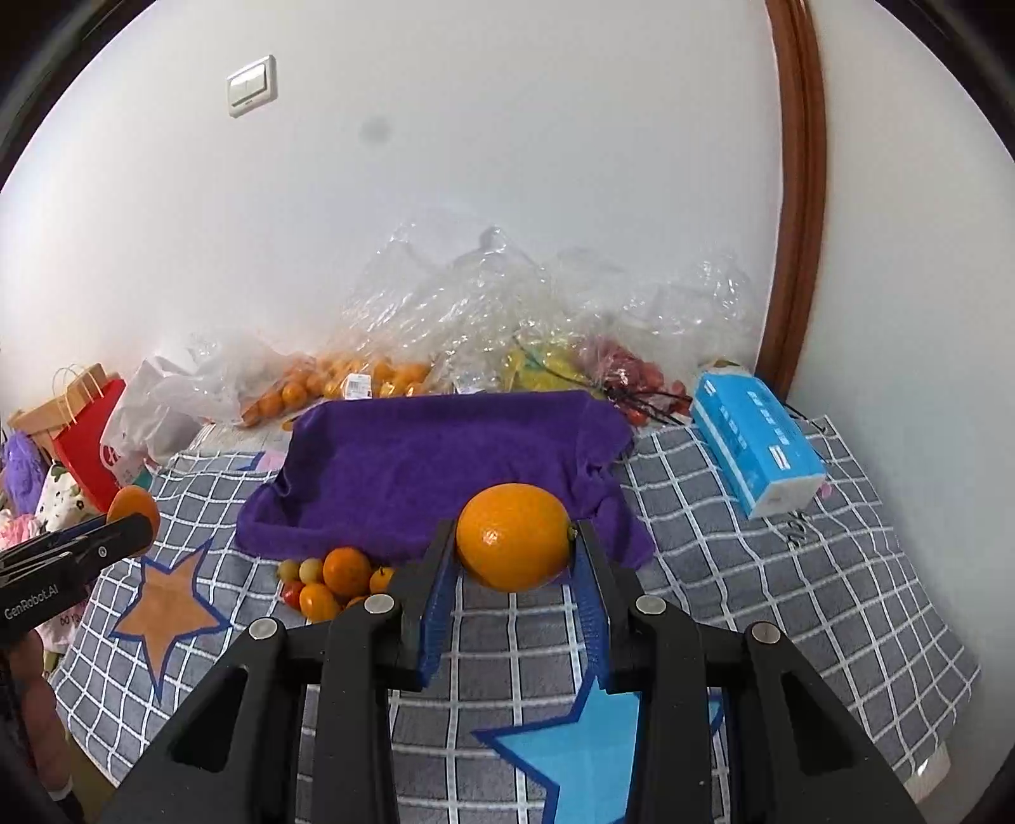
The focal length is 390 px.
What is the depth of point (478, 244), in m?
0.484
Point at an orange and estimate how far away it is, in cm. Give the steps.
Location: (514, 536)
Edges: (455, 533), (571, 543)
Size in the image = sqrt((571 - 455)^2 + (543 - 533)^2) = 116 px
Real size: about 3.2 cm
Distance from the camera = focal length * real size / size in the image = 390 * 3.2 / 116 = 10.8 cm
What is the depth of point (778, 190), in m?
0.407
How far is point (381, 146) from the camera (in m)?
0.391
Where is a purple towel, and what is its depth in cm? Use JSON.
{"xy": [438, 469], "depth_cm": 39.7}
